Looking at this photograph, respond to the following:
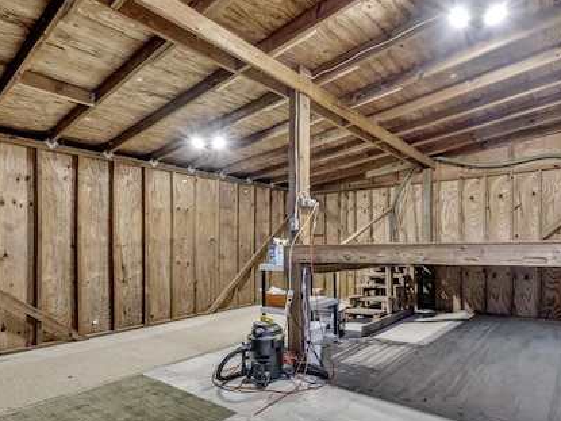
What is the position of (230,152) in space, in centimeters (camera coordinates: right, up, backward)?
(-67, 83, -533)

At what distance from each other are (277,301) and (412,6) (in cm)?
277

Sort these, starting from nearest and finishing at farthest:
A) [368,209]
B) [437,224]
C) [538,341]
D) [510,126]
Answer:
[538,341] → [510,126] → [437,224] → [368,209]

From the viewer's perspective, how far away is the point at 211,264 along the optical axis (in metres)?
6.05

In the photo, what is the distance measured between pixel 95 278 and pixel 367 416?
417 centimetres

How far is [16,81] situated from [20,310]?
2.58m

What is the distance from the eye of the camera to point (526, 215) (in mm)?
4537

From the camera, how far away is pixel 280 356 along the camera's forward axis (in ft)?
8.93

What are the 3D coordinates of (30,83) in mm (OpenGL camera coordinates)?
(-2006, 1021, -3329)

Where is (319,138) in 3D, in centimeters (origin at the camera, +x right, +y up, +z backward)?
(59, 97, -474)

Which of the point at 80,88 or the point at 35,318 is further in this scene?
the point at 35,318

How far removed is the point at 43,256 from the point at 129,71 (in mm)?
2764

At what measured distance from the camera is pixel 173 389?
2721 mm

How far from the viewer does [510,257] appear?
181 centimetres

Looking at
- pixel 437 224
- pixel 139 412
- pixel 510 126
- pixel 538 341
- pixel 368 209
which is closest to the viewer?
pixel 139 412

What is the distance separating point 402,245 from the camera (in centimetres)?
234

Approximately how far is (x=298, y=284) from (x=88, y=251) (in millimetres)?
3257

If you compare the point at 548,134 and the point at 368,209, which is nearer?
the point at 548,134

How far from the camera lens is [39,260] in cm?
455

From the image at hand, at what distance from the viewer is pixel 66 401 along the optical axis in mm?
2672

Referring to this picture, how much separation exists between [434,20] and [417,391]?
8.97 ft

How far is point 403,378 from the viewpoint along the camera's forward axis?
8.44 ft

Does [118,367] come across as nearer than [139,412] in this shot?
No
